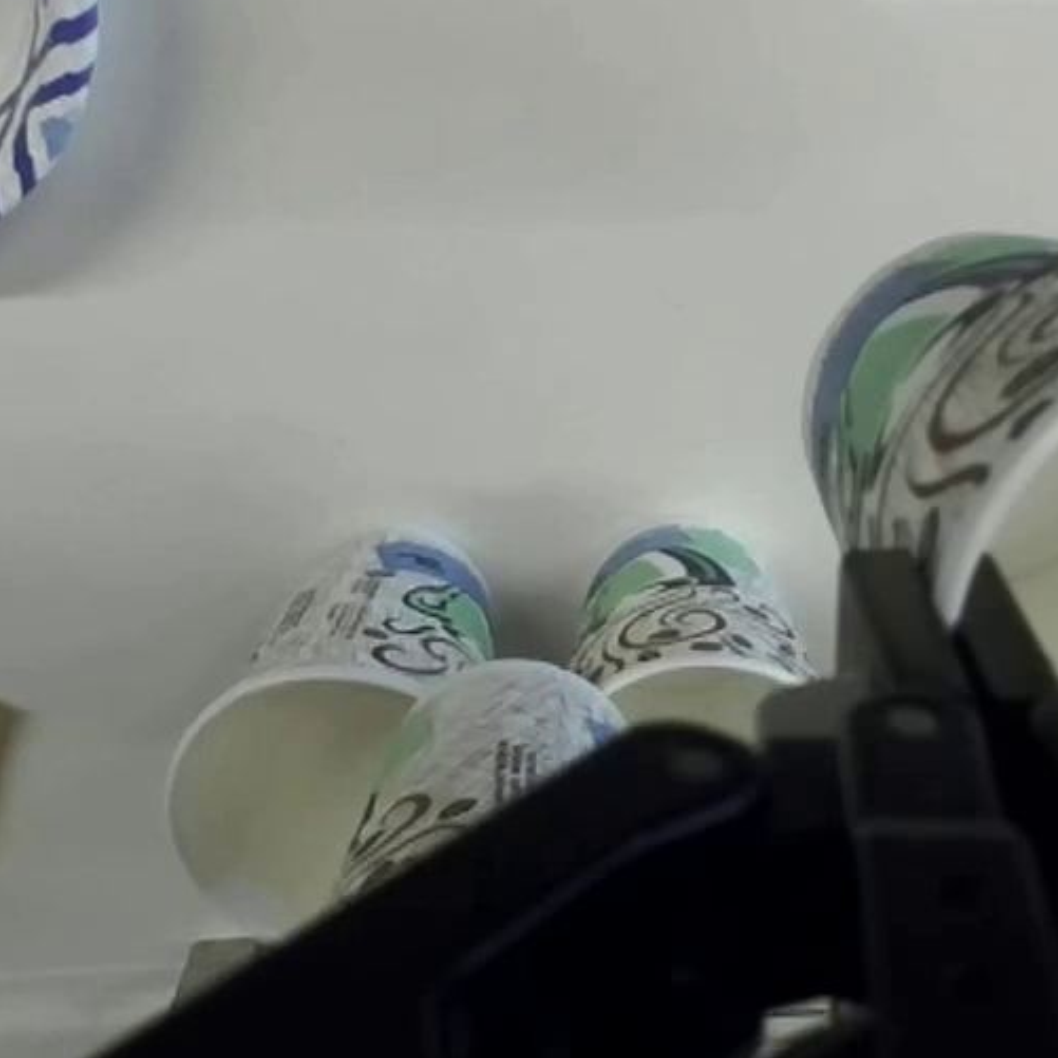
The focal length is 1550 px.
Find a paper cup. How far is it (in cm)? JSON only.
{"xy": [379, 632], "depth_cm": 40.7}
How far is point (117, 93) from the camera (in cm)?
43.0
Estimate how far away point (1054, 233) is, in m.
0.45
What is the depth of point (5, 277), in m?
0.45
